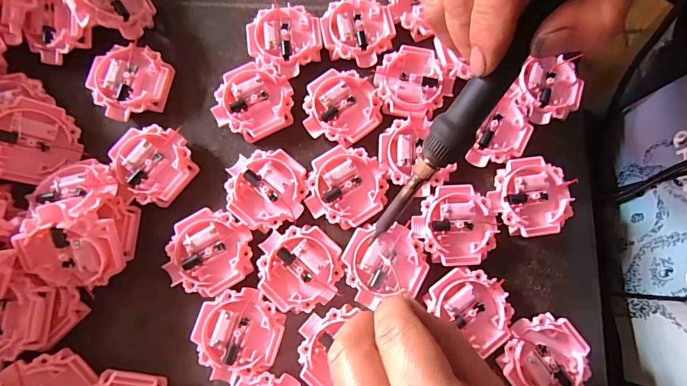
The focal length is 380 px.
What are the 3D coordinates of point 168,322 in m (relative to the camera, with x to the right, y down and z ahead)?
(-0.115, 0.085, 0.253)

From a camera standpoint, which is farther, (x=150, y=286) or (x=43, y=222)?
(x=150, y=286)

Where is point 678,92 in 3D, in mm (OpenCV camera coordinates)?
(218, -65, 237)

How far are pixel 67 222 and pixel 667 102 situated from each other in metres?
0.380

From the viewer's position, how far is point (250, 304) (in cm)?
23.9

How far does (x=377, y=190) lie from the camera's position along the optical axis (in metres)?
0.249

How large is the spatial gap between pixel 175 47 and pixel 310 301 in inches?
8.40

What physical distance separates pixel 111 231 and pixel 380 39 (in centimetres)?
21.7

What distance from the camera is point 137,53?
27.9 cm

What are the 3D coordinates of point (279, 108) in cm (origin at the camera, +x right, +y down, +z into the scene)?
(-4.4, -5.8, 26.3)

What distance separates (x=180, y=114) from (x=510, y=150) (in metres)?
0.234

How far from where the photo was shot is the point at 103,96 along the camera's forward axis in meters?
0.267

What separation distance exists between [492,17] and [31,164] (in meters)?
0.285

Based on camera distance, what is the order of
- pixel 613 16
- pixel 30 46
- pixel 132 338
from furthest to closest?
pixel 30 46, pixel 132 338, pixel 613 16

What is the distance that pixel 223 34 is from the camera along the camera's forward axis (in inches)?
11.51

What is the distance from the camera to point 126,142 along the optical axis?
0.259 m

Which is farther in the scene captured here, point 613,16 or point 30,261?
point 30,261

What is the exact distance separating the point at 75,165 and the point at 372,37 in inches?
8.59

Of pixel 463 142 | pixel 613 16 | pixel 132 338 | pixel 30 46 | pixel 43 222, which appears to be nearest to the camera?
pixel 613 16

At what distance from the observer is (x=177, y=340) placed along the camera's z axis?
250 millimetres

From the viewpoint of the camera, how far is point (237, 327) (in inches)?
9.21

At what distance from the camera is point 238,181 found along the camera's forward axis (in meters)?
0.252

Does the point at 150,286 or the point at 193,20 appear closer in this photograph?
the point at 150,286
